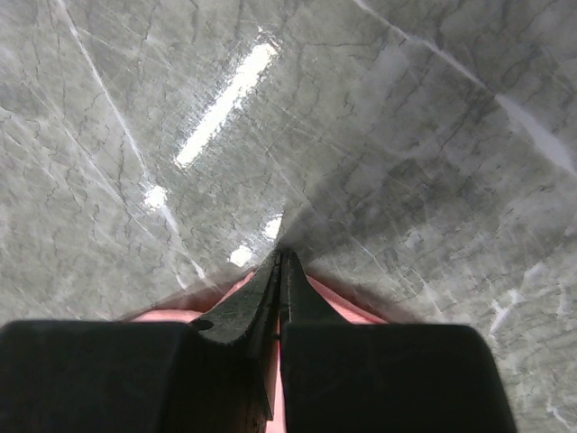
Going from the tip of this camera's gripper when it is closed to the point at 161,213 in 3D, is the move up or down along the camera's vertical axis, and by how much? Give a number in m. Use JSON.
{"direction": "up", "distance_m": 0.019}

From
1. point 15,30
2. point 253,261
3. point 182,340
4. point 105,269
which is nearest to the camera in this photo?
point 182,340

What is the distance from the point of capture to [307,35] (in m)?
0.095

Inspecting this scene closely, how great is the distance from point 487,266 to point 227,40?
11.7 cm

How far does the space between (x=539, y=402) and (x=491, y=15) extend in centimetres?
18.4

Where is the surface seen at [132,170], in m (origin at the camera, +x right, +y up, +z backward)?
(-0.064, 0.018, -0.139)

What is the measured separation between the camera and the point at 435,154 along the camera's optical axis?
0.108 m

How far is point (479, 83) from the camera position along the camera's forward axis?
0.093 meters

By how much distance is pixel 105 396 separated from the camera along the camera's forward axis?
1.16 inches

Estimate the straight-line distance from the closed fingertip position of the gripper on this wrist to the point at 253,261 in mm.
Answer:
15

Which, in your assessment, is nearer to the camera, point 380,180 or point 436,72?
point 436,72

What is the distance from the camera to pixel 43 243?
7.23 inches

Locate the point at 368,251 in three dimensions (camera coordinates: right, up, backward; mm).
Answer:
(28, -14, -138)

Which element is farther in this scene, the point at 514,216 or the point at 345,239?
the point at 345,239

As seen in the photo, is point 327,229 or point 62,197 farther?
point 62,197

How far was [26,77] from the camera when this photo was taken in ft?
0.404

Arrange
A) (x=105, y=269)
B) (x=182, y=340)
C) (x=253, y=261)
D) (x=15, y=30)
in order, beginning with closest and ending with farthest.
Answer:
1. (x=182, y=340)
2. (x=15, y=30)
3. (x=253, y=261)
4. (x=105, y=269)

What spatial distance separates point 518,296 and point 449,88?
0.089m

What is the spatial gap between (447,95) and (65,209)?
16.6 cm

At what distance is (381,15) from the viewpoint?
0.291 feet

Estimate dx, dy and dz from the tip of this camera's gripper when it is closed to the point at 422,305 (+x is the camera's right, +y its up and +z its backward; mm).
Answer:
(59, -20, -1)

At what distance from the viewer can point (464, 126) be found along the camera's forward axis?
10.1cm

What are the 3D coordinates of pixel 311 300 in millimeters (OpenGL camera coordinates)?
(4, -22, -91)

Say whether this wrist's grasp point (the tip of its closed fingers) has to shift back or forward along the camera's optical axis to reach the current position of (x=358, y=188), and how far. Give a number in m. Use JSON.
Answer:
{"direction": "back", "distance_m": 0.028}

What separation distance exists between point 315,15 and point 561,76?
0.064m

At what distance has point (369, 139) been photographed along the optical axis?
0.360ft

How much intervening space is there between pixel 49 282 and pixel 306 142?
18.8cm
